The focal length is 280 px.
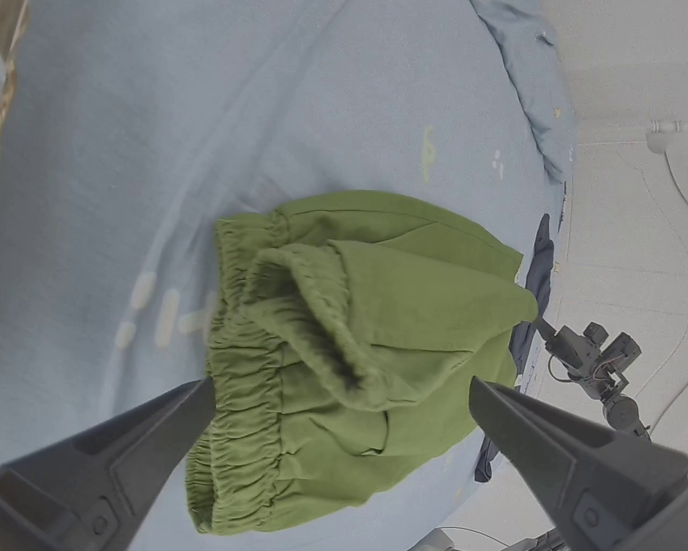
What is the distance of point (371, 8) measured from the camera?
156 millimetres

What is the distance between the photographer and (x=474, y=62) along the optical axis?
0.921ft

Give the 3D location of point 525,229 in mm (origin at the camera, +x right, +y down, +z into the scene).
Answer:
(364, -85, 491)

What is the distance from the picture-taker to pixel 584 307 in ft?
2.523

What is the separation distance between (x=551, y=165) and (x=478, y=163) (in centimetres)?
51.4

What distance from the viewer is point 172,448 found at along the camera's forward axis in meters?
0.065

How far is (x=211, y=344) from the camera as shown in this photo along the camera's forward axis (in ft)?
0.378

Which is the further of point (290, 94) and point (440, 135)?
point (440, 135)

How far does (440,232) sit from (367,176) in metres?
0.096

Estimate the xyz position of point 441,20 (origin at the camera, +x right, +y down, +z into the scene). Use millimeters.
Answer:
(110, -279, 222)

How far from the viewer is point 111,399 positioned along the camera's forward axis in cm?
9.4

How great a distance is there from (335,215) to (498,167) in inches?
12.80

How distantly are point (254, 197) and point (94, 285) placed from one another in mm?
81

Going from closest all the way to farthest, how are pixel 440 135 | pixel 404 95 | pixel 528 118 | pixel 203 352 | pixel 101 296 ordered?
pixel 101 296
pixel 203 352
pixel 404 95
pixel 440 135
pixel 528 118

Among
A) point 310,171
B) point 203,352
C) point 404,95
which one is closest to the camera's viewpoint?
point 203,352

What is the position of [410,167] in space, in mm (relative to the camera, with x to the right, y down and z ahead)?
(54, -86, 210)

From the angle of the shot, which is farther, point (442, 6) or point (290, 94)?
point (442, 6)

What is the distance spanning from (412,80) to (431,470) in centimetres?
48.5

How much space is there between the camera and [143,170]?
0.300 feet

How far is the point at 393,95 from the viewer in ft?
0.607

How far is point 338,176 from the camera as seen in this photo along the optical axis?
0.162 m

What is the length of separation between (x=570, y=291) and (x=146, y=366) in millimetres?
1136

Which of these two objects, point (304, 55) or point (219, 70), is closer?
point (219, 70)
